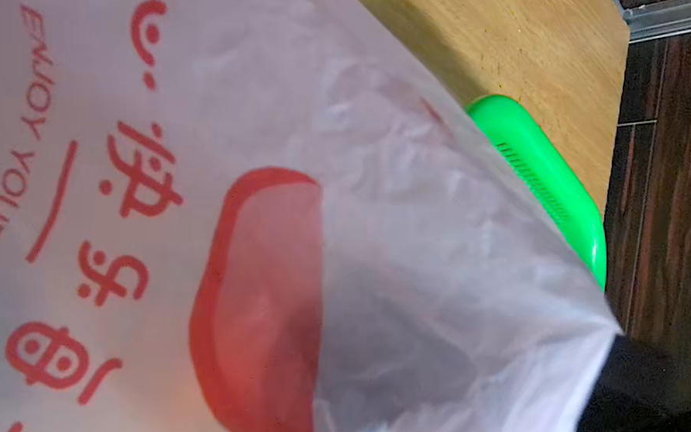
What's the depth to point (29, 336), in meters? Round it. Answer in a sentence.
From the viewpoint of this photo, point (29, 336) is 0.13m away.
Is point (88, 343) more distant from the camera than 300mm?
No
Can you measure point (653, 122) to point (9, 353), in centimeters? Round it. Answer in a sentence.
distance from point (653, 122) to point (9, 353) is roughly 83cm
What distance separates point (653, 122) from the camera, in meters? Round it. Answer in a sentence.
In camera coordinates, point (653, 122) has a depth of 0.76m.
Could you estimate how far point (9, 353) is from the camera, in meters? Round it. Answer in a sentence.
From the viewpoint of this photo, point (9, 353) is 0.13m away.
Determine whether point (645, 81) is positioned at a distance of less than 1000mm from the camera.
Yes
